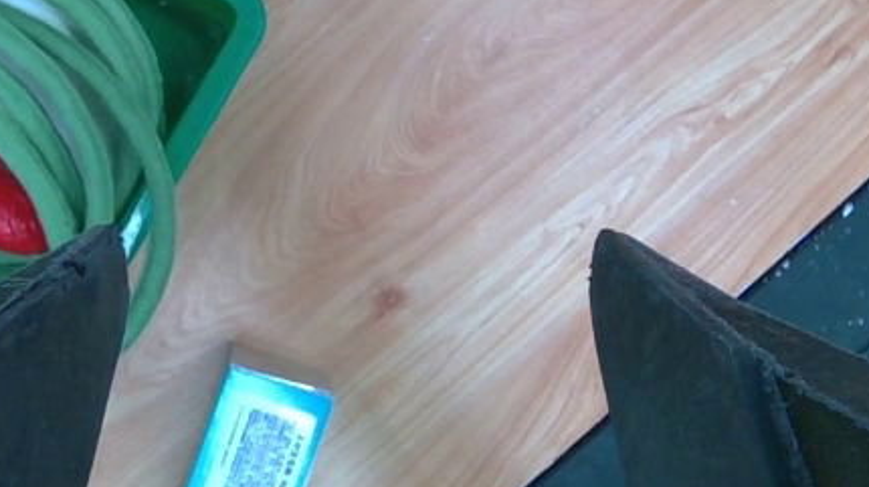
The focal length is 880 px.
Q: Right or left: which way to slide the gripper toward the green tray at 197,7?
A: Left
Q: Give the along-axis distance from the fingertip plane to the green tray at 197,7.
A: Approximately 20.4 centimetres
